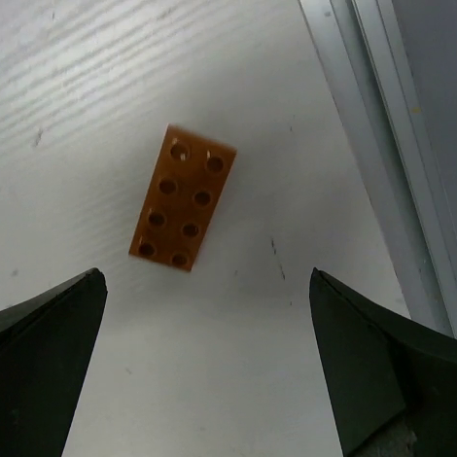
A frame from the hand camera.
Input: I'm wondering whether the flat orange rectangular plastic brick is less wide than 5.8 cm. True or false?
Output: True
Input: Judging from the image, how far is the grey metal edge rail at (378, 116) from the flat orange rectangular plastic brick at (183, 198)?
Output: 10.1 cm
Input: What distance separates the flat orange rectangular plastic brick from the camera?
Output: 17.2 cm
